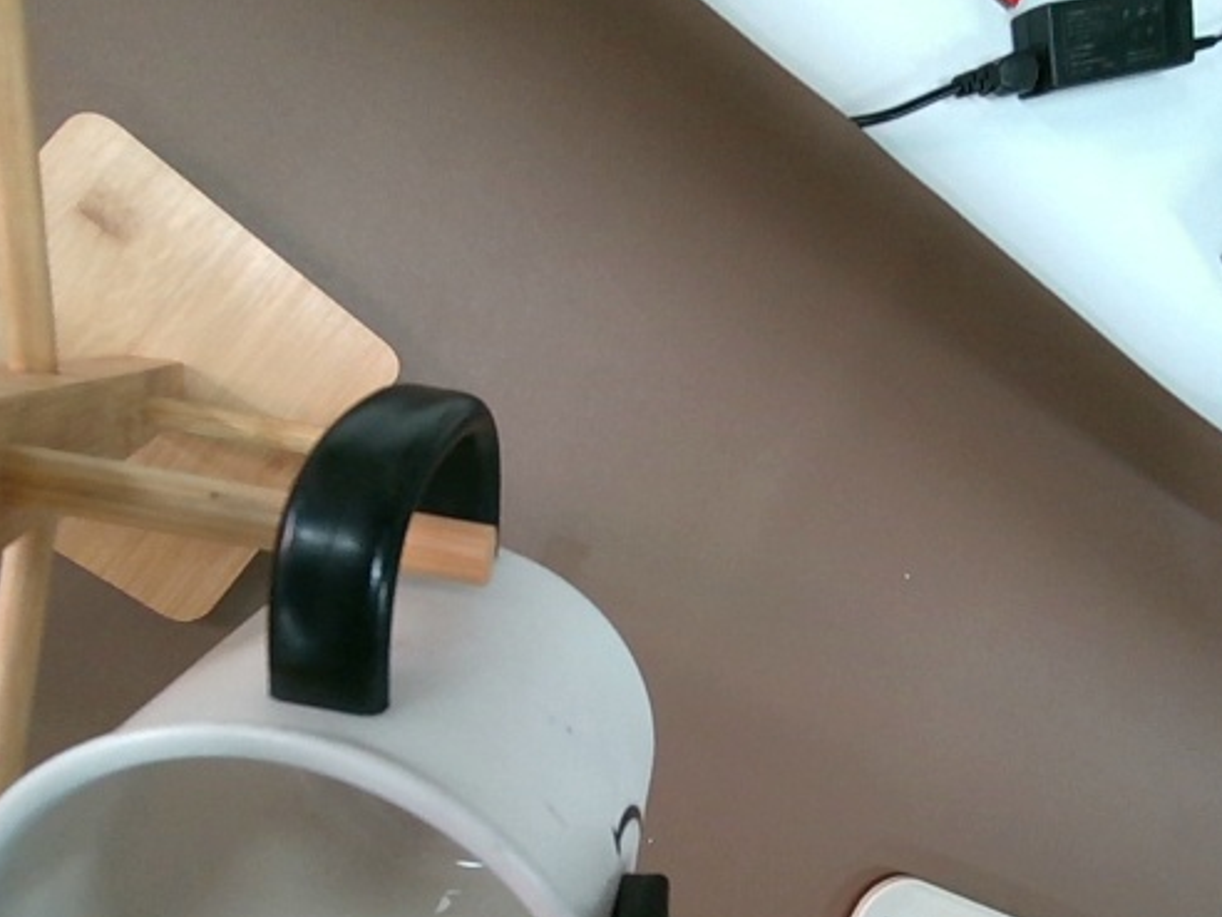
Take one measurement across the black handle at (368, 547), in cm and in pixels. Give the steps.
True span ≈ 4.7 cm
Edges: (278, 696), (463, 393)
Span in pixels = √((463 − 278)² + (696 − 393)²) = 355 px
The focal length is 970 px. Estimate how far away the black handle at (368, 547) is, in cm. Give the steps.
Distance from the camera = focal length × true span ÷ span in pixels = 970 × 4.7 ÷ 355 = 12.8 cm
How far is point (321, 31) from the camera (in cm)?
41.4
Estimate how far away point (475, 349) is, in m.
0.466
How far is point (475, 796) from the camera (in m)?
0.118
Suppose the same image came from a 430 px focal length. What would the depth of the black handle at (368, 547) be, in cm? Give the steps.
Distance from the camera = focal length × true span ÷ span in pixels = 430 × 4.7 ÷ 355 = 5.7 cm
